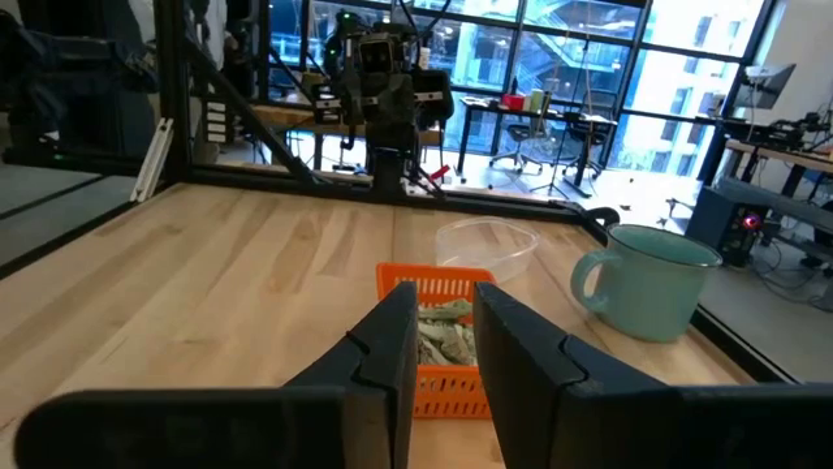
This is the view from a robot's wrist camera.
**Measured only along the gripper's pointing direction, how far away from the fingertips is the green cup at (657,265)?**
Approx. 276 millimeters.

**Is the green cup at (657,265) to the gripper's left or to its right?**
My answer: right.

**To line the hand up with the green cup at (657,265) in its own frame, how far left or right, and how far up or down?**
Shift 225 millimeters to the right and 118 millimeters down.

